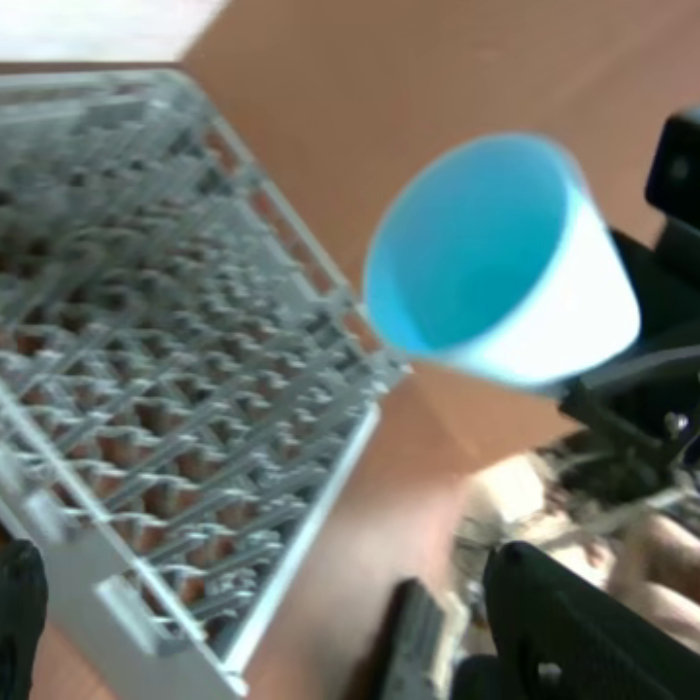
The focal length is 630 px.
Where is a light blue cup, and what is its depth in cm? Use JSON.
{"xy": [506, 265], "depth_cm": 21.2}
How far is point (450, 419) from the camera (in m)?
1.016
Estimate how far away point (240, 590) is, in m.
0.532
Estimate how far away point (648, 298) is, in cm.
26.2
